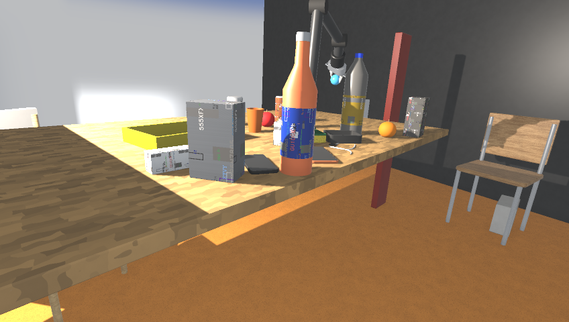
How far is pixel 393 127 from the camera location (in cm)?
110.9

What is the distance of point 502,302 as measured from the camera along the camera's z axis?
4.780 ft

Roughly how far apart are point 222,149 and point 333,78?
1.008 metres

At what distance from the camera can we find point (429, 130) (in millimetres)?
1367

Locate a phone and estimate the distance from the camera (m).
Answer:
[259,164], 0.686 m

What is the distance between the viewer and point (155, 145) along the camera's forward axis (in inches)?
30.25

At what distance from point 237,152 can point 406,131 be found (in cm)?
85.1

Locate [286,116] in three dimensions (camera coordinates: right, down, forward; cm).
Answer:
(0.4, -9.6, 61.9)

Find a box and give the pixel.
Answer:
(416,117)

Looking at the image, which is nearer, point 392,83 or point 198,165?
point 198,165

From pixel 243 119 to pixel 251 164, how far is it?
0.426ft

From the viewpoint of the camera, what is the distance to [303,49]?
1.941 feet

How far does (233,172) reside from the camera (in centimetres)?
57.7

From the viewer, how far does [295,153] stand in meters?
0.630

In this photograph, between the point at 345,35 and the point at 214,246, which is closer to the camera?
the point at 345,35

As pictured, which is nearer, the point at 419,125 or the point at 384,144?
the point at 384,144

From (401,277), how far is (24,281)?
66.59 inches

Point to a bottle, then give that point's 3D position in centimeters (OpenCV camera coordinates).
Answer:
(298,113), at (3.0, -9.9, 60.5)

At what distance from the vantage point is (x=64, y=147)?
2.575ft

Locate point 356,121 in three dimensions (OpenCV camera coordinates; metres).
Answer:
(0.284, -0.157, 1.135)
